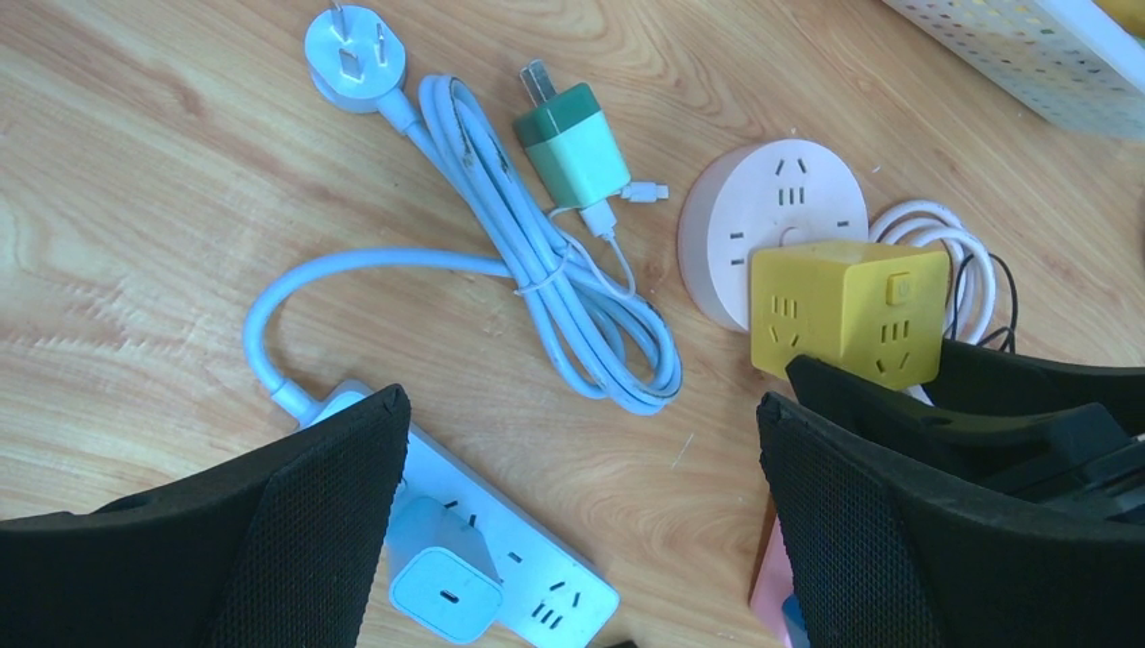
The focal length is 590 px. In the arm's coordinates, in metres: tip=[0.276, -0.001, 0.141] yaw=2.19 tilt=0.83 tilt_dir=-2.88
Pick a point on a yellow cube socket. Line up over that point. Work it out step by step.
Yellow cube socket: pixel (848, 296)
Where the gripper would land: (481, 339)
Gap right in the image ≈ 0.126 m
Gap up in the image ≈ 0.025 m
Image right, in the arm's axes = (cos(yaw), sin(yaw)) = (cos(2.19), sin(2.19)) = (-0.580, 0.814)
Image up, in the arm's axes = (-sin(yaw), cos(yaw)) = (-0.814, -0.580)
Move = gap right × image right + gap up × image up = 0.126 × (-0.580, 0.814) + 0.025 × (-0.814, -0.580) = (-0.093, 0.088) m
New position = tip + move = (0.276, -0.001) + (-0.093, 0.088) = (0.183, 0.087) m
Length of the move = √((-0.093)² + 0.088²) = 0.128 m
Already lined up (within 0.02 m)? 0.128 ≥ 0.02, so no
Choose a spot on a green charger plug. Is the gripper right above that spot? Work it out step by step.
Green charger plug: pixel (562, 128)
Where the gripper would land: (481, 339)
Gap right in the image ≈ 0.022 m
Gap up in the image ≈ 0.088 m
Image right, in the arm's axes = (cos(yaw), sin(yaw)) = (cos(2.19), sin(2.19)) = (-0.580, 0.814)
Image up, in the arm's axes = (-sin(yaw), cos(yaw)) = (-0.814, -0.580)
Move = gap right × image right + gap up × image up = 0.022 × (-0.580, 0.814) + 0.088 × (-0.814, -0.580) = (-0.084, -0.033) m
New position = tip + move = (0.276, -0.001) + (-0.084, -0.033) = (0.192, -0.034) m
Length of the move = √((-0.084)² + (-0.033)²) = 0.090 m
Lined up (within 0.02 m)? 0.090 ≥ 0.02, so no
